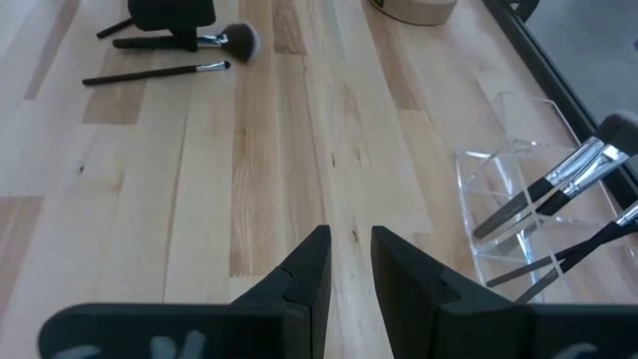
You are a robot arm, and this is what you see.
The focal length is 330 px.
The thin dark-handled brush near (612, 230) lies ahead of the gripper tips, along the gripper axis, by 9.2 centimetres.
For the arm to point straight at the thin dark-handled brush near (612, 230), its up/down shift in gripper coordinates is 5.0 centimetres down.
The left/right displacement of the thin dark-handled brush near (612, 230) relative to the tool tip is 18.4 centimetres to the right.
